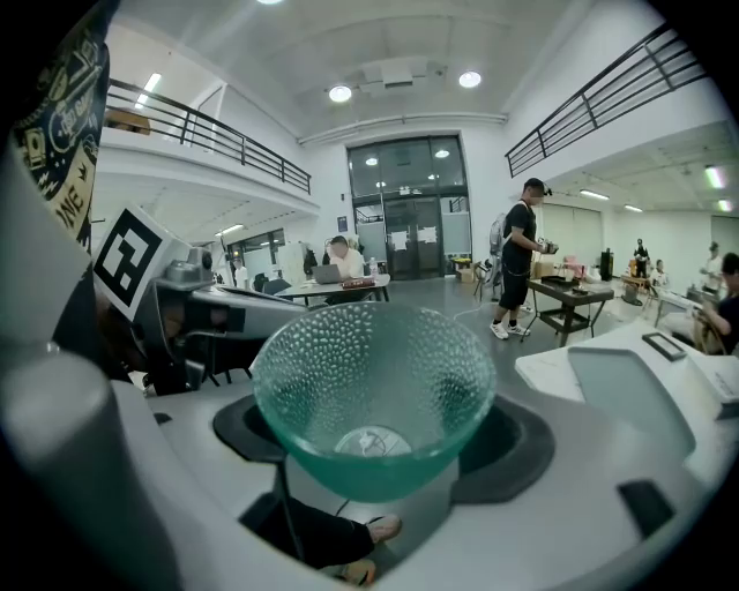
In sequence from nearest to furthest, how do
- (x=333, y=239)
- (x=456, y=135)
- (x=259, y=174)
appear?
1. (x=333, y=239)
2. (x=259, y=174)
3. (x=456, y=135)

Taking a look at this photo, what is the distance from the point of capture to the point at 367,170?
479.6cm

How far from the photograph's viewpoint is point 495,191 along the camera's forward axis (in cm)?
398.7

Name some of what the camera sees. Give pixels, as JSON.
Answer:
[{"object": "cup", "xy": [372, 386]}]

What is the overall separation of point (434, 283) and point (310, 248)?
3909 millimetres

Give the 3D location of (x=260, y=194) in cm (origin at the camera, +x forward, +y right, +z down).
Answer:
(273.3, -217.0, -183.5)

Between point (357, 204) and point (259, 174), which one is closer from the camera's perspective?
point (259, 174)

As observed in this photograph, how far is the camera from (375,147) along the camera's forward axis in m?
4.573

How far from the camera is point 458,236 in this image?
15.700ft

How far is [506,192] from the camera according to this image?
154.25 inches

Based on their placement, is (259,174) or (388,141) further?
(388,141)

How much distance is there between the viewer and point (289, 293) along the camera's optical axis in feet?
5.280

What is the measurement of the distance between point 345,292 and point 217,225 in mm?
5403

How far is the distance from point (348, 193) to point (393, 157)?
5.938ft

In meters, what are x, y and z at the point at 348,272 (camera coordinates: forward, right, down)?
(2.014, -0.306, -0.208)

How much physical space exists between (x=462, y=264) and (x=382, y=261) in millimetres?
2354

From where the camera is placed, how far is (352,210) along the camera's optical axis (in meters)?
5.027

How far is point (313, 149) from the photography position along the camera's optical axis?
4.562 m
